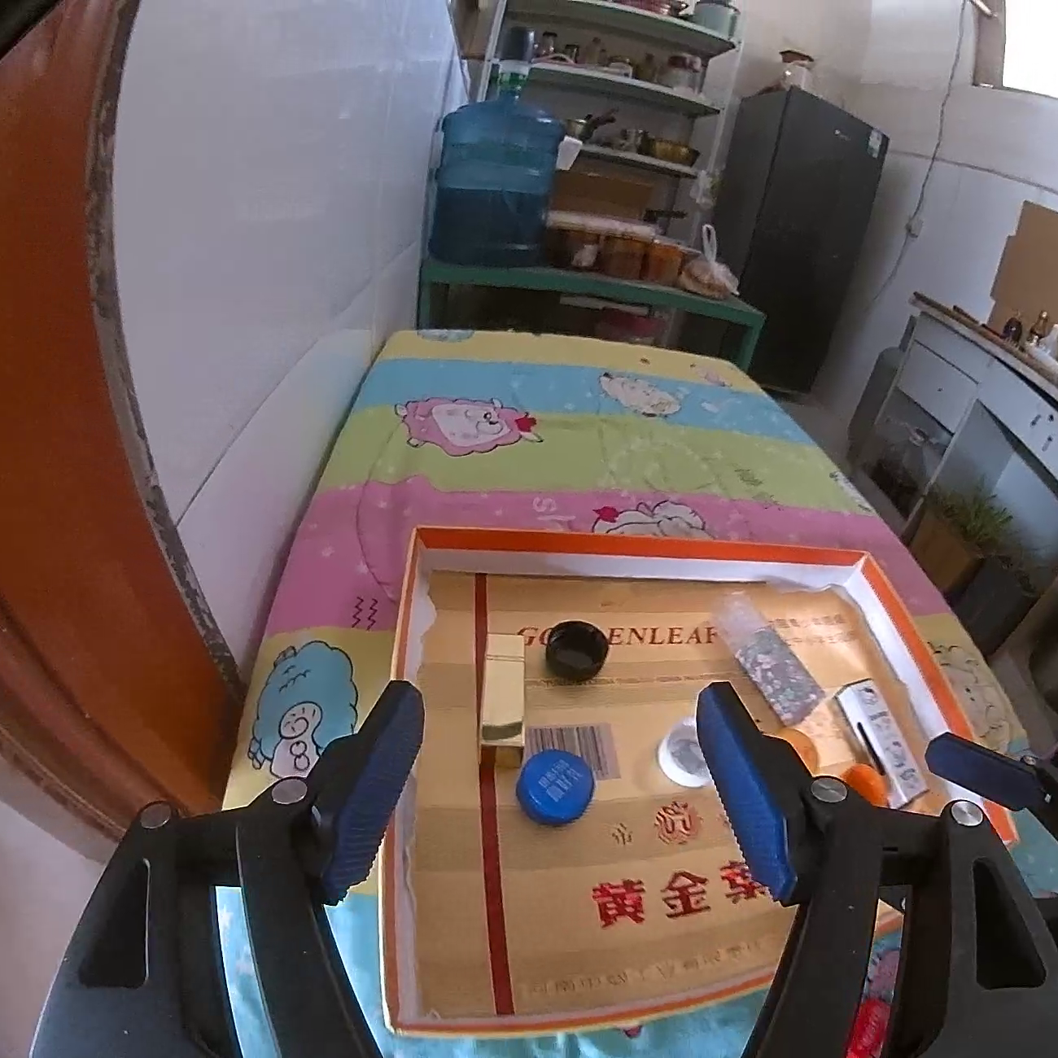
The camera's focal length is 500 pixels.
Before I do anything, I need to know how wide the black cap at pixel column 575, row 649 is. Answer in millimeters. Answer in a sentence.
The estimated width of the black cap at pixel column 575, row 649 is 30 mm.

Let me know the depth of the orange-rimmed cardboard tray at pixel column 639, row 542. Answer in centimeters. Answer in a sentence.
In this image, the depth of the orange-rimmed cardboard tray at pixel column 639, row 542 is roughly 28.0 cm.

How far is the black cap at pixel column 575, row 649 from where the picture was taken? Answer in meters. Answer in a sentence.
The camera is separated from the black cap at pixel column 575, row 649 by 0.240 m.

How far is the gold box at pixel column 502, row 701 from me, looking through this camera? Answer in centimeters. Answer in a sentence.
From where the picture was taken, the gold box at pixel column 502, row 701 is about 20.0 cm away.

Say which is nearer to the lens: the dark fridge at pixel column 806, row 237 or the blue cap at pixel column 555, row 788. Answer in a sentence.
Comparing how far the dark fridge at pixel column 806, row 237 and the blue cap at pixel column 555, row 788 are from the camera, the nearer is the blue cap.

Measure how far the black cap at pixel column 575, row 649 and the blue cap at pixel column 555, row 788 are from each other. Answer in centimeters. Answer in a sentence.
Between the black cap at pixel column 575, row 649 and the blue cap at pixel column 555, row 788, the distance is 7.7 cm.

